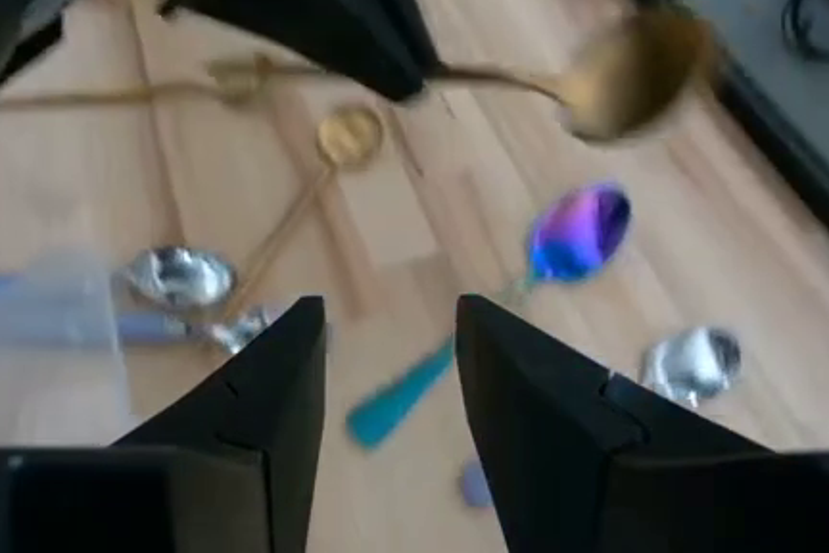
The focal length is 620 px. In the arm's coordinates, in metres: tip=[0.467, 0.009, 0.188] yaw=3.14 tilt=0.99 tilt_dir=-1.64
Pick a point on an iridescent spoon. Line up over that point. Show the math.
Iridescent spoon: pixel (578, 233)
Spot straight below the gripper: (318, 517)
Offset right in the picture ≈ 0.138 m
Offset up in the picture ≈ 0.140 m
Picture right, in the arm's axes = (cos(yaw), sin(yaw)) = (cos(3.14), sin(3.14)) = (-1.000, 0.002)
Picture up, in the arm's axes = (-sin(yaw), cos(yaw)) = (-0.002, -1.000)
Move = offset right · picture right + offset up · picture up = 0.138 · (-1.000, 0.002) + 0.140 · (-0.002, -1.000) = (-0.138, -0.140) m
New position = tip + move = (0.467, 0.009) + (-0.138, -0.140) = (0.329, -0.131) m
Length of the move = √((-0.138)² + (-0.140)²) = 0.197 m
Lined up before moving (within 0.02 m)? 0.197 ≥ 0.02, so no
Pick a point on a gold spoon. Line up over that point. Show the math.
Gold spoon: pixel (352, 129)
Spot straight below the gripper: (318, 517)
Offset right in the picture ≈ 0.016 m
Offset up in the picture ≈ 0.220 m
Picture right, in the arm's axes = (cos(yaw), sin(yaw)) = (cos(3.14), sin(3.14)) = (-1.000, 0.002)
Picture up, in the arm's axes = (-sin(yaw), cos(yaw)) = (-0.002, -1.000)
Move = offset right · picture right + offset up · picture up = 0.016 · (-1.000, 0.002) + 0.220 · (-0.002, -1.000) = (-0.016, -0.220) m
New position = tip + move = (0.467, 0.009) + (-0.016, -0.220) = (0.451, -0.211) m
Length of the move = √((-0.016)² + (-0.220)²) = 0.221 m
Lined up before moving (within 0.02 m)? 0.221 ≥ 0.02, so no
